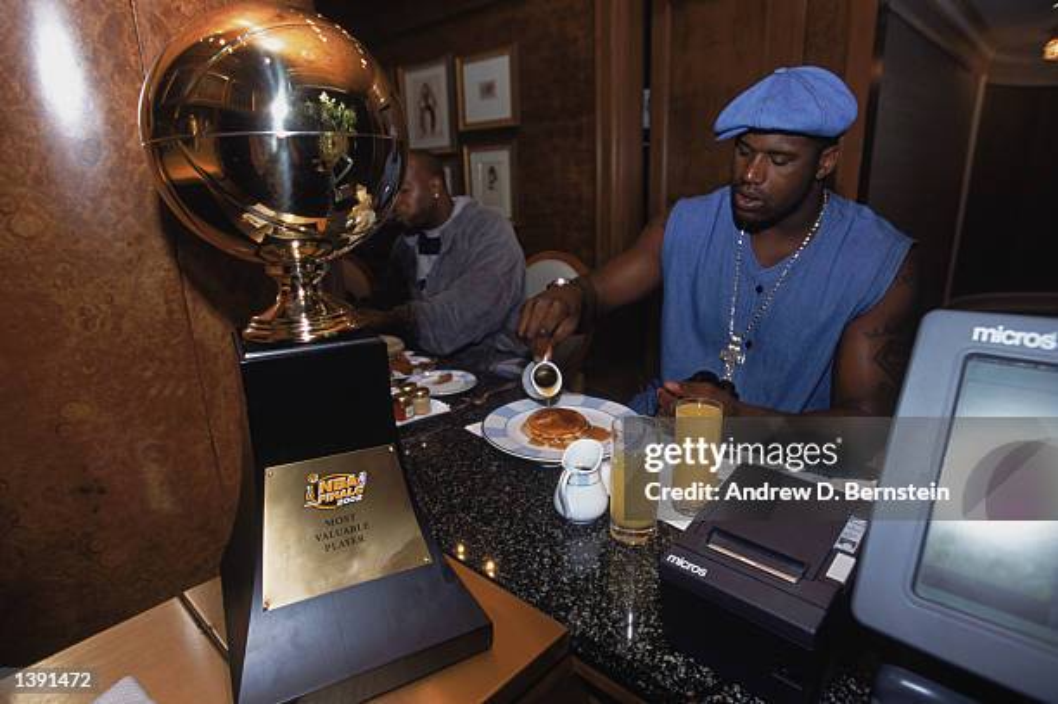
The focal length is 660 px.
1. How wide is the syrup pitcher at (x=581, y=483) from the gripper's point of view?
A) 62 millimetres
B) 32 millimetres
C) 9 millimetres
D) 17 millimetres
A
2. Could a parallel gripper set to 500 millimetres close around the man wearing blue beret at (x=764, y=270)?
A) No
B) Yes
A
3. how long is the thing, the glass of orange juice at (x=633, y=480)
A) 165 millimetres
B) 346 millimetres
C) 726 millimetres
D) 1523 millimetres
A
4. Length of the straight line joining the glass of orange juice at (x=633, y=480) and the white plate at (x=522, y=409)?
A) 90 millimetres
B) 417 millimetres
C) 895 millimetres
D) 194 millimetres
B
5. teleop here, will the glass of orange juice at (x=633, y=480) fit between the pads at 90 millimetres open?
A) Yes
B) No
A
6. How much length does the gold chain necklace at (x=740, y=339) have?
A) 688 millimetres
B) 486 millimetres
C) 975 millimetres
B
